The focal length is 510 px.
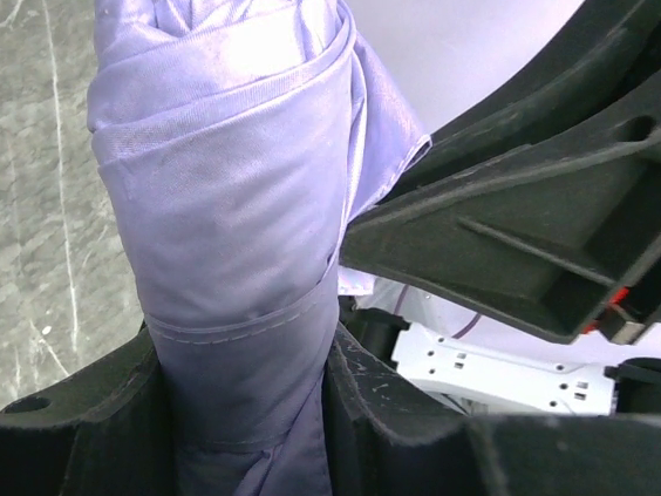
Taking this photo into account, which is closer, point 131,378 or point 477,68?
point 131,378

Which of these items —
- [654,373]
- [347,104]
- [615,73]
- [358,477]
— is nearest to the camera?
[358,477]

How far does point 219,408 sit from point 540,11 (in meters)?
0.631

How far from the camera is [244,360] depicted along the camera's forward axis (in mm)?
89

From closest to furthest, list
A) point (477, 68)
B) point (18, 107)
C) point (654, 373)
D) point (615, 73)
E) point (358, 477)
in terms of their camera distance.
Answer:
1. point (358, 477)
2. point (615, 73)
3. point (18, 107)
4. point (654, 373)
5. point (477, 68)

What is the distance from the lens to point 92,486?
0.192 feet

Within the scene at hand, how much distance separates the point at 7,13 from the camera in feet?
1.318

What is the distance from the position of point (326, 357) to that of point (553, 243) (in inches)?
3.43

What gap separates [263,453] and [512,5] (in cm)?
63.6

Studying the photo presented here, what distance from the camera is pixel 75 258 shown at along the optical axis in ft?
1.441

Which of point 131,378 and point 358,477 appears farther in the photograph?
point 131,378

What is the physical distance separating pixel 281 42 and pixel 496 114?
103mm

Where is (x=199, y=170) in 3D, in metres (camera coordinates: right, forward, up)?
(-0.020, 0.074, 0.012)

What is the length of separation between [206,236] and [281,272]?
1.4 cm

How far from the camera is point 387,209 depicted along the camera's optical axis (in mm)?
139

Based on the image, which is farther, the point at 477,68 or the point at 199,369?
the point at 477,68

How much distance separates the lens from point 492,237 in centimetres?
14.9

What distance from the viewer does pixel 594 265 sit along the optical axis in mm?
156

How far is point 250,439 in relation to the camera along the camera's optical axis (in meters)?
0.096

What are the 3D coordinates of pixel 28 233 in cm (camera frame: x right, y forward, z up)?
(-25.9, 40.9, 1.2)

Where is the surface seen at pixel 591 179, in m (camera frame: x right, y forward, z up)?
(0.071, 0.147, 0.019)

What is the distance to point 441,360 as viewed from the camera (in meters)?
0.511

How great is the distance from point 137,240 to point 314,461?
0.174 ft
